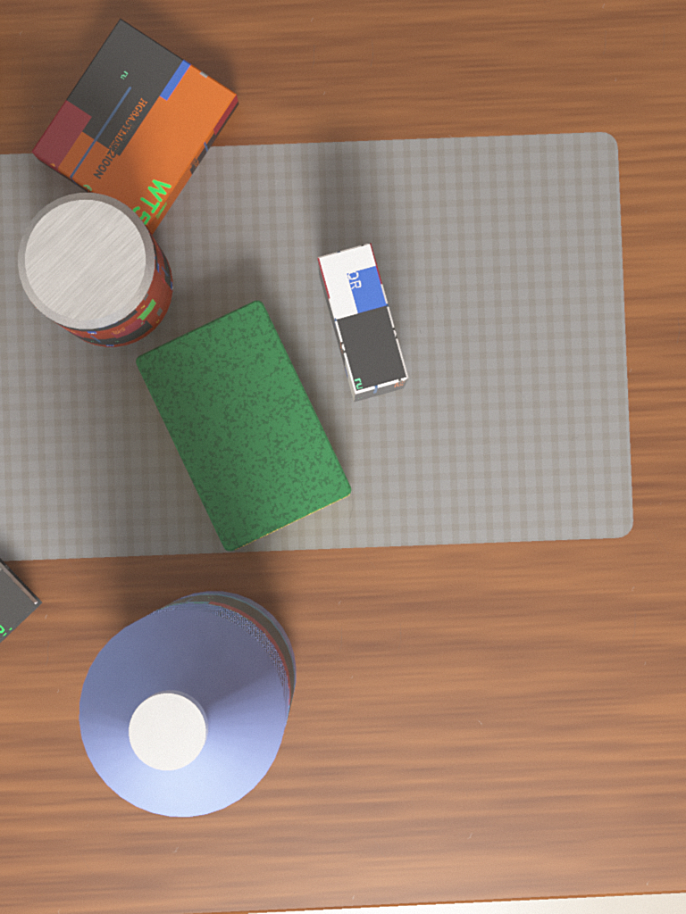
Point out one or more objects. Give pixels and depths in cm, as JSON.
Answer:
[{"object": "box", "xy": [362, 322], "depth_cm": 107.7}, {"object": "sponge", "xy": [243, 426], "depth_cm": 112.3}]

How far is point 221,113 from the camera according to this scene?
1138 mm

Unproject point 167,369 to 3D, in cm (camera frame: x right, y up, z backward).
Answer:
(-9.1, 4.5, -112.4)

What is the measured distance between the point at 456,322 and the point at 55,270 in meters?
0.234

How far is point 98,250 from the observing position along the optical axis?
1.043 metres

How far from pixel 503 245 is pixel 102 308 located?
0.787 feet

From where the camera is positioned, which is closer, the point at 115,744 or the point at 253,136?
the point at 115,744

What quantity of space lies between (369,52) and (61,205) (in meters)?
0.218

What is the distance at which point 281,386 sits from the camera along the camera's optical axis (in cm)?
112.4

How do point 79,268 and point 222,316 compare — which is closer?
point 79,268

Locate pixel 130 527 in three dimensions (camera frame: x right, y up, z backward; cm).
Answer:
(-11.3, -3.8, -116.1)

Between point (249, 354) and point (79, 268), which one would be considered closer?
point (79, 268)

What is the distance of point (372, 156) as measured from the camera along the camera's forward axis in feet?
3.828

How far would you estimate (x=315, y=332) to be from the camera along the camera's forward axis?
1.164m

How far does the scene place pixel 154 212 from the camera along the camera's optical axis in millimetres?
1136

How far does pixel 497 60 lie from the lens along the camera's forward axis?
116.9 centimetres

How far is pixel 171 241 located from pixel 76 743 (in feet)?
0.897

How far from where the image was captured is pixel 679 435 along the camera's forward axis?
1163 mm
